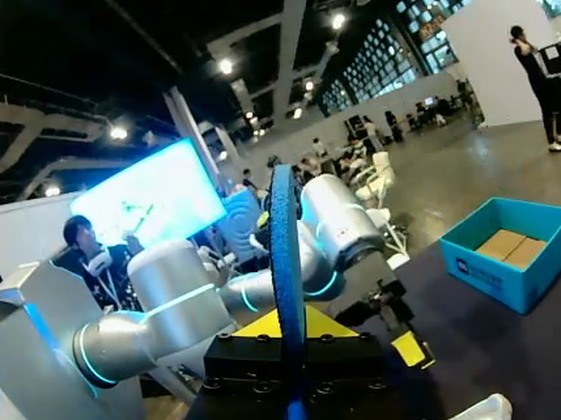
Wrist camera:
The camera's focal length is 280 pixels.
So how far is pixel x=207, y=100 from the shoebox @ x=508, y=245? 7.14 m
Which is closer to where the photo was taken from, the shoebox @ x=508, y=245 or pixel x=273, y=131? the shoebox @ x=508, y=245
What's the distance between pixel x=501, y=221 and pixel x=161, y=80? 6.47 m
